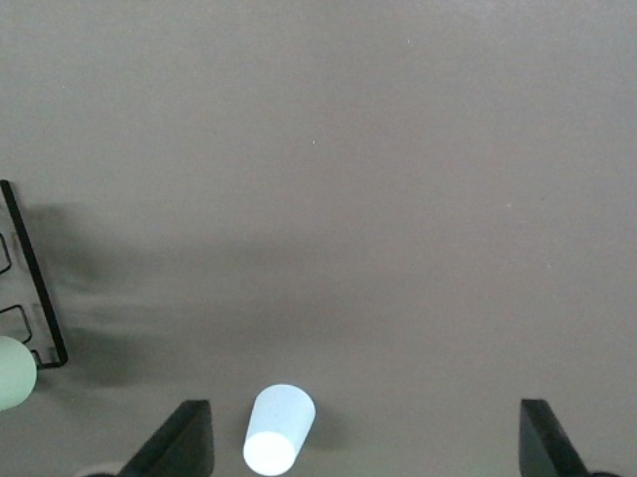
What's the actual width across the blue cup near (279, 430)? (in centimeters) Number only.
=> 6.6
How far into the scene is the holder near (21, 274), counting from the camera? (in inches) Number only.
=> 23.7
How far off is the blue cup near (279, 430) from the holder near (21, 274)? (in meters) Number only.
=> 0.351
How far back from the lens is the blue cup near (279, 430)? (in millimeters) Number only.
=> 570
